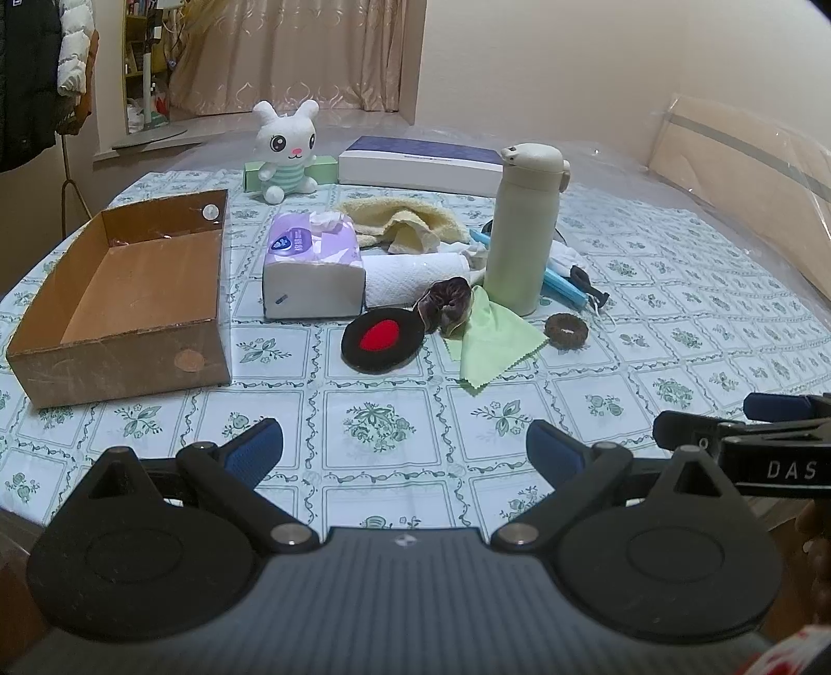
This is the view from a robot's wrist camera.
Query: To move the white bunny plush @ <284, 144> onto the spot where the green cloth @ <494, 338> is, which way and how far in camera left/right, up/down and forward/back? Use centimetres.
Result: right: 28.7 / down: 31.8 / back: 20.7
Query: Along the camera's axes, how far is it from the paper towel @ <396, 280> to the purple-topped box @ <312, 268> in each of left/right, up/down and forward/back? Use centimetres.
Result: left: 7.5 / up: 0.5 / back: 5.4
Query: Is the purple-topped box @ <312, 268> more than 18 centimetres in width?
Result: No.
